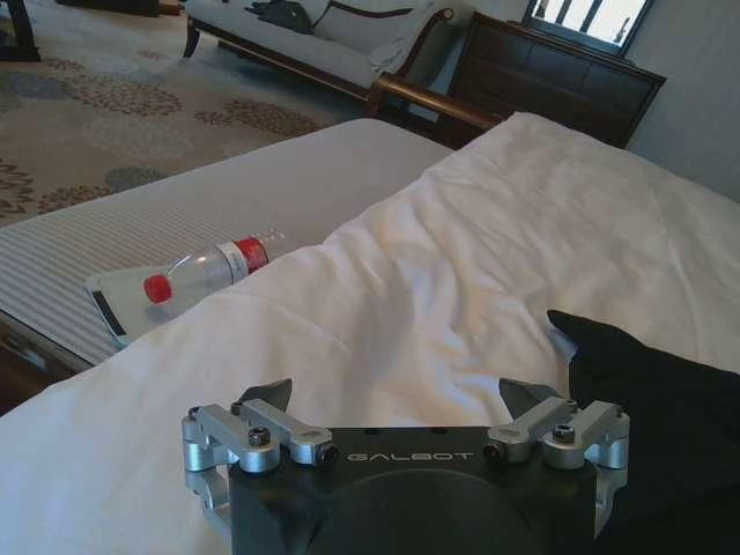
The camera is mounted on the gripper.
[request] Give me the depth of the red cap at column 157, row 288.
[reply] roughly 52.2 cm
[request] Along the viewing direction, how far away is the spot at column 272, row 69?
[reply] roughly 350.0 cm
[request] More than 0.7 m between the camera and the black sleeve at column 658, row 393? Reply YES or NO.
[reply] NO
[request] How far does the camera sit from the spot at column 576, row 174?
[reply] roughly 97.3 cm
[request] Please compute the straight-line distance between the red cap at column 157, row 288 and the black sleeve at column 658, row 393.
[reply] roughly 50.0 cm
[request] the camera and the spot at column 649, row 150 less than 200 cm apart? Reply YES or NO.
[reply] NO
